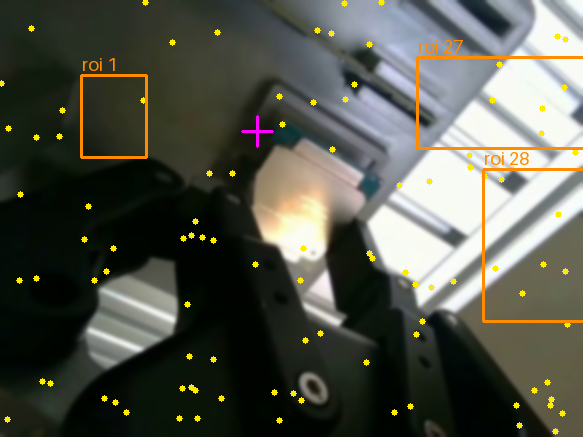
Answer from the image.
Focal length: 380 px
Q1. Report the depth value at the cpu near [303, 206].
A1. From where the picture was taken, the cpu near [303, 206] is about 14.6 centimetres away.

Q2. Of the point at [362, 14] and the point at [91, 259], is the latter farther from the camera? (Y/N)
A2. N

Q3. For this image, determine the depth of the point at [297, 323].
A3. The distance from the camera to the point at [297, 323] comes out to 7.4 centimetres.

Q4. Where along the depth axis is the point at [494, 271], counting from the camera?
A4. The picture puts the point at [494, 271] at a depth of 21.6 centimetres.

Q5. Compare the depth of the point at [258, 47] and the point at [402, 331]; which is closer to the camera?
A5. Weighing the point at [258, 47] against the point at [402, 331] for camera distance, the nearer is the point at [402, 331].

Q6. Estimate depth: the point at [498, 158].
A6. Seen from the camera, the point at [498, 158] lies at a depth of 18.2 centimetres.

